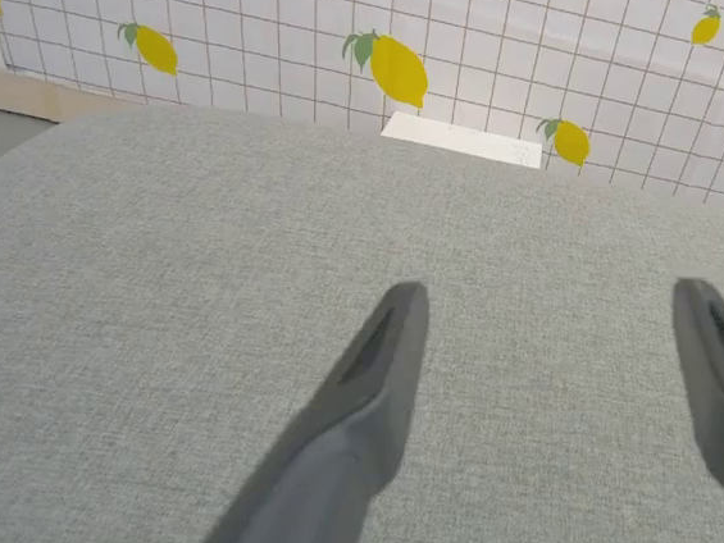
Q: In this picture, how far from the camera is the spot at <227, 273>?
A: roughly 293 millimetres
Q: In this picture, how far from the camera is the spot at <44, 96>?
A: roughly 1085 millimetres
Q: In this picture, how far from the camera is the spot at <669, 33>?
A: roughly 740 millimetres
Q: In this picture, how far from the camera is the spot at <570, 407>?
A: roughly 230 millimetres
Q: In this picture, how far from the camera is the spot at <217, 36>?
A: roughly 934 millimetres
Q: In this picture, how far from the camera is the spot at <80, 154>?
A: roughly 378 millimetres
